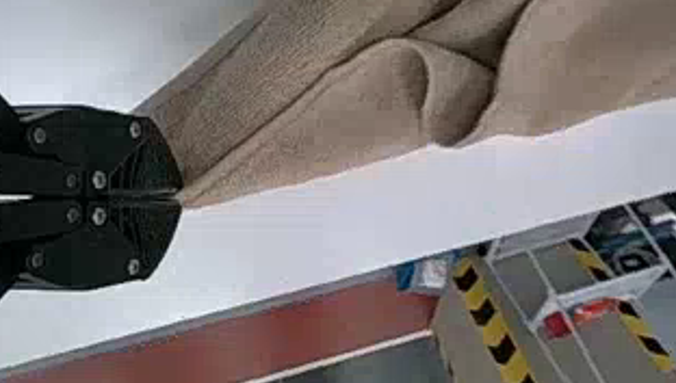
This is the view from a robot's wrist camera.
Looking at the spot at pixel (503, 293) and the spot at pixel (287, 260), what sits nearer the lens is the spot at pixel (287, 260).
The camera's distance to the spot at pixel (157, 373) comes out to 8 feet.
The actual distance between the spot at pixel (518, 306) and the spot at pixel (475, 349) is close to 1 foot.
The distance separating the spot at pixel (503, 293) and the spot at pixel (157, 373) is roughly 6 feet.
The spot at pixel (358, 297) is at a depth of 8 feet.
